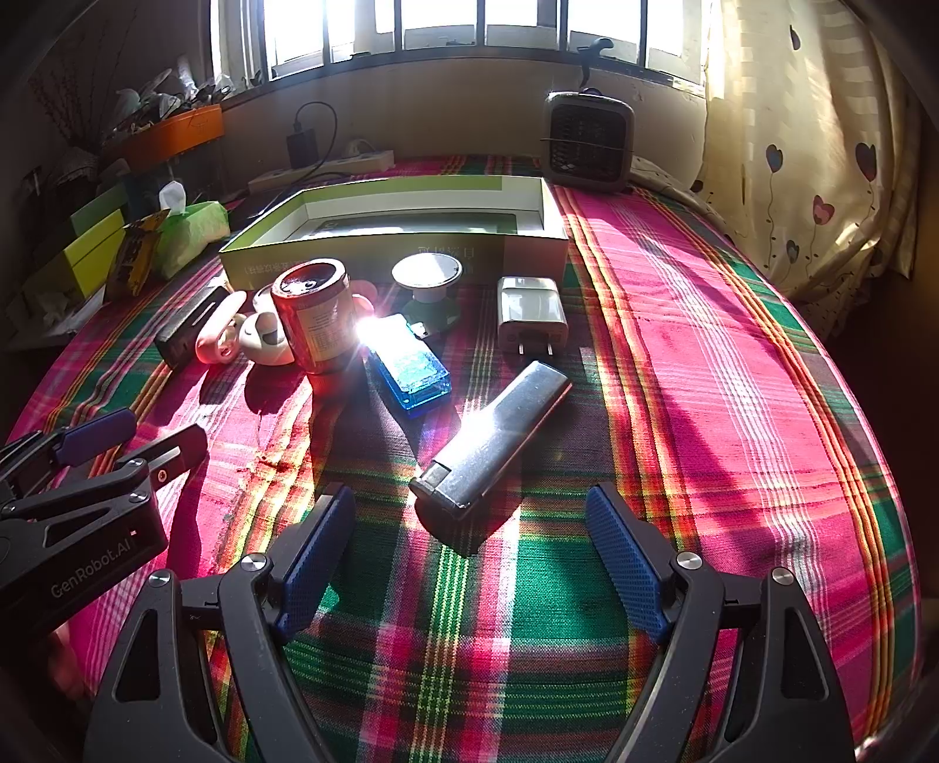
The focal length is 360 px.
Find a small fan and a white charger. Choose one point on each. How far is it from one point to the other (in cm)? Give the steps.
Small fan: at (588, 144), depth: about 34.9 cm
White charger: at (533, 324), depth: about 16.2 cm
Gap across the image: about 29.9 cm
Depth gap = 34.9 - 16.2 = 18.7 cm
Distance = sqrt(gap across the image^2 + depth gap^2) = sqrt(29.9^2 + 18.7^2) = 35.3 cm
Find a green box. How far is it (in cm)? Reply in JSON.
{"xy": [500, 223], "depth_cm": 28.5}
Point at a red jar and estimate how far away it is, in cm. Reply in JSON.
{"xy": [311, 295], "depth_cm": 11.5}
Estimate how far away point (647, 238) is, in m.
0.286
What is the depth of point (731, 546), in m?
0.100
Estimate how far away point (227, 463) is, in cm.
13.0
